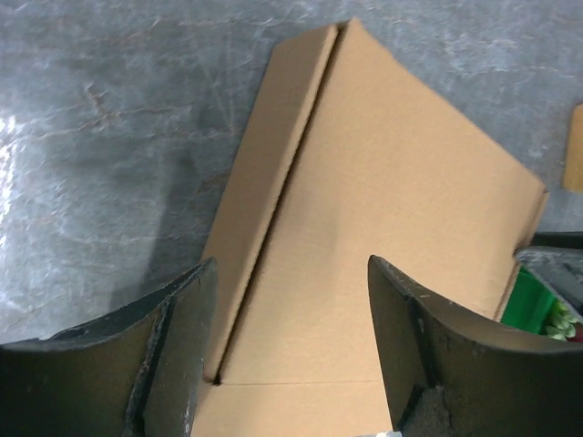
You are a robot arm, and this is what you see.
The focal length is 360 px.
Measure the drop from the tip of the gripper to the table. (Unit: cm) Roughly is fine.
~9 cm

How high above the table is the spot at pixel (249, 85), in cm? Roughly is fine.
~0 cm

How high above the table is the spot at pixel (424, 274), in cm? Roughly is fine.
~6 cm

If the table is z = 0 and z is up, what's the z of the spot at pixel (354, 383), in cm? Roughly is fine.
~6 cm

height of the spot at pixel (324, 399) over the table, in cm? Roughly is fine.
~6 cm

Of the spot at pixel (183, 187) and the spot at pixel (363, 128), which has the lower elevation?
the spot at pixel (183, 187)

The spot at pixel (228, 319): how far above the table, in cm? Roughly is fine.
~6 cm

